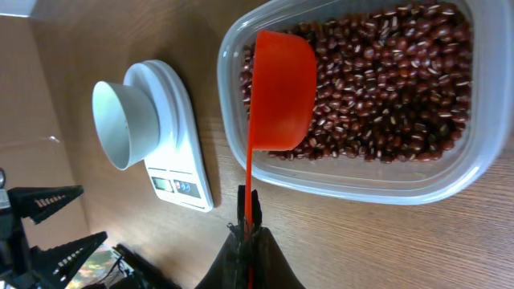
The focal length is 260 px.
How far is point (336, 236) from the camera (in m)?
0.249
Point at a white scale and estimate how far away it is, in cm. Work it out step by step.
Location: (173, 164)
Edge pixels: (148, 60), (187, 207)
Apparent size = √((187 - 148)² + (207 - 60)²) = 152 px
Actual size ≈ 22.1 cm
Distance from the camera = focal length × actual size / apparent size = 260 × 22.1 / 152 = 37.8 cm
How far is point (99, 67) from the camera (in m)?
0.568
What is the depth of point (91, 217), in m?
0.966
